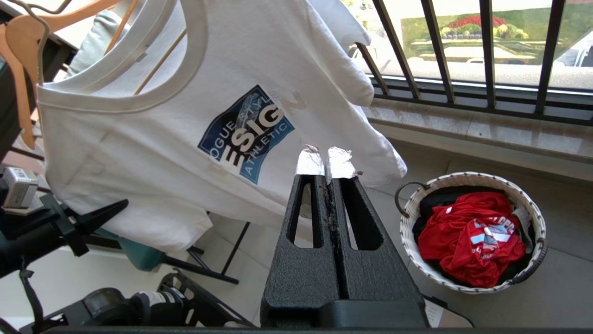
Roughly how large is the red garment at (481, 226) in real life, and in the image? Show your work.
True span ≈ 27.7 cm
Edge pixels: (452, 275), (501, 193)
Span in pixels = √((501 − 452)² + (275 − 193)²) = 96 px
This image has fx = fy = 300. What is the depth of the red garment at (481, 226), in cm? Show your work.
Depth = focal length × true span / span in pixels = 300 × 27.7 / 96 = 86.6 cm
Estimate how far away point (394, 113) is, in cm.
124.1
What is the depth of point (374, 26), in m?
0.953
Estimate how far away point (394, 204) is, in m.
1.332
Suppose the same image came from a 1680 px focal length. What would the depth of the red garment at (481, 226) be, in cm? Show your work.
Depth = focal length × true span / span in pixels = 1680 × 27.7 / 96 = 484.8 cm
